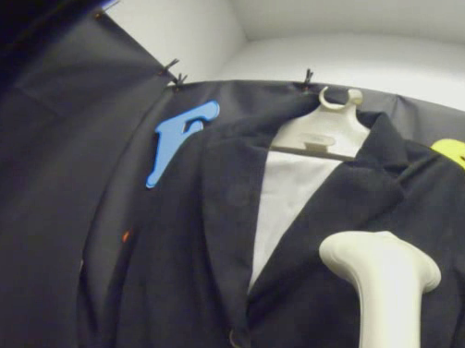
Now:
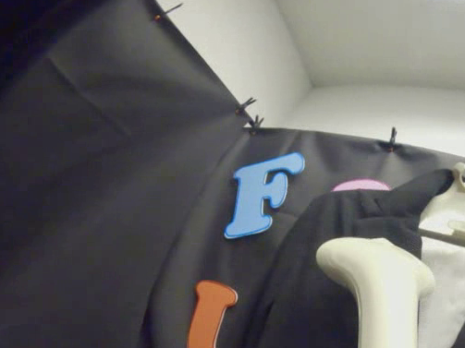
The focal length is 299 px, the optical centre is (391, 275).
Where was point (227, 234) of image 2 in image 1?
[148, 184]
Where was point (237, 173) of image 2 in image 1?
[158, 127]
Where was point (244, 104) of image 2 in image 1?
[167, 66]
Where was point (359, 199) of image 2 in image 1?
[223, 128]
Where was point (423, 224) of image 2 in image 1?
[277, 142]
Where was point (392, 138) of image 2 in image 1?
[307, 78]
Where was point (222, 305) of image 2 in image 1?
hidden
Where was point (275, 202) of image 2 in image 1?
hidden
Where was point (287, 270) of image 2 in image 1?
[158, 195]
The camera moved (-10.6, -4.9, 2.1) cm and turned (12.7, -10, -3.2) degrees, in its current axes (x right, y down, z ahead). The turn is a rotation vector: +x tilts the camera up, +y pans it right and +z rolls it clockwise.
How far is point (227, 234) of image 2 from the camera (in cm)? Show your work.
Match in image 1: (148, 184)
Lens distortion: too large to triangulate
Depth: about 73.8 cm
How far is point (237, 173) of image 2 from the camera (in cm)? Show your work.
Match in image 1: (158, 127)
Lens distortion: too large to triangulate
Depth: about 81.7 cm
